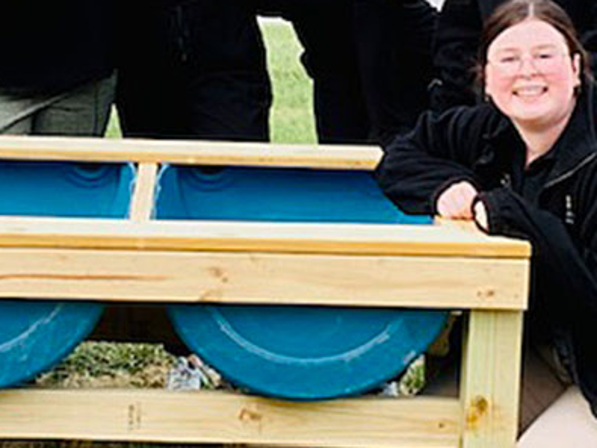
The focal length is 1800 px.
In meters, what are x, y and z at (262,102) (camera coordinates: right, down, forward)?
(-0.10, -0.34, 5.02)

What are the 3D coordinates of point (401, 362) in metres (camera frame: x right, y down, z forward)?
(0.20, 0.27, 3.64)

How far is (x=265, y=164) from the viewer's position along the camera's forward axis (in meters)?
4.72

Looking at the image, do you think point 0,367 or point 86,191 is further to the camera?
point 86,191

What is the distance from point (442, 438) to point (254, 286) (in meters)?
0.51

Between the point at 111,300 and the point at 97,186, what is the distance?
4.04 feet

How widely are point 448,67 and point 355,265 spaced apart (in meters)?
1.08

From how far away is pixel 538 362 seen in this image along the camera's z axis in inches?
158

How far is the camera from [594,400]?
376 centimetres

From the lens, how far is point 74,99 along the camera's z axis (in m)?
4.89

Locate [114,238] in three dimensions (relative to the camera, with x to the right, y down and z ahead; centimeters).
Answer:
(-36, 3, 349)

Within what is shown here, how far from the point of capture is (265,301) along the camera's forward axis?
3546 millimetres

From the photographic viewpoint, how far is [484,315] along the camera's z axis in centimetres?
360

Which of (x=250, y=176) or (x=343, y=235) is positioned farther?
(x=250, y=176)

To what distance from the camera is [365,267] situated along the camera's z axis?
3.55m

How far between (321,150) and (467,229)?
102 cm

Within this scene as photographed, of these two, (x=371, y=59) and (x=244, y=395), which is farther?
(x=371, y=59)

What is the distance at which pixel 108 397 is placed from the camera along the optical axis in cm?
363

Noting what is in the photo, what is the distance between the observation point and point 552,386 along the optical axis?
13.1 ft

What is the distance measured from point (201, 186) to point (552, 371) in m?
1.21

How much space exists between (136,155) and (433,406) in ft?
4.13
